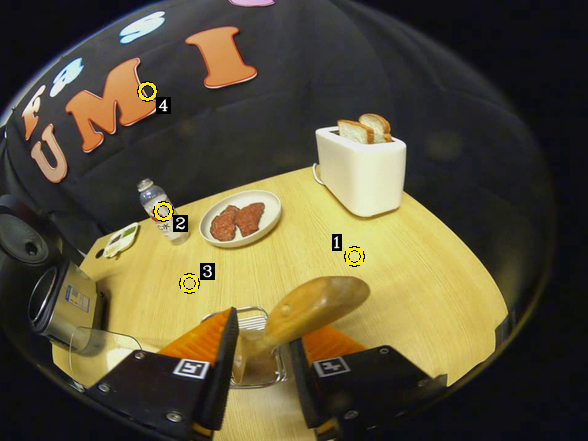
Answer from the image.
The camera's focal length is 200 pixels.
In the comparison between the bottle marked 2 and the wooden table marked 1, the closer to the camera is the wooden table.
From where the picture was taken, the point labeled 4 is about 33.7 cm away.
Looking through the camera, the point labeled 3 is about 31.4 cm away.
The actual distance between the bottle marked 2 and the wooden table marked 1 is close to 40.0 cm.
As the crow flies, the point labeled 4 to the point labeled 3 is 62.9 cm.
